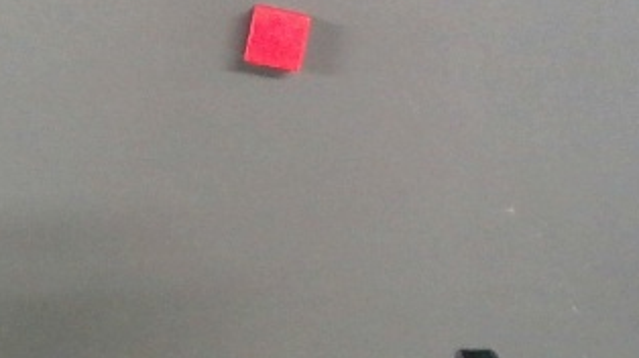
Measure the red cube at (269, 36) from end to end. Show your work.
Physical size ≈ 3.8 cm
Endpoints: (248, 33), (306, 44)
Size in the image = √((306 − 248)² + (44 − 33)²) = 59 px
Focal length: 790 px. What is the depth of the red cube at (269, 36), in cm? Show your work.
Depth = focal length × physical size ÷ size in the image = 790 × 3.8 ÷ 59 = 50.9 cm
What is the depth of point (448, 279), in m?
0.549
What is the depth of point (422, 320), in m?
0.553
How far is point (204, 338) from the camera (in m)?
0.555
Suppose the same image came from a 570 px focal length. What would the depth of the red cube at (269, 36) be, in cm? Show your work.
Depth = focal length × physical size ÷ size in the image = 570 × 3.8 ÷ 59 = 36.7 cm
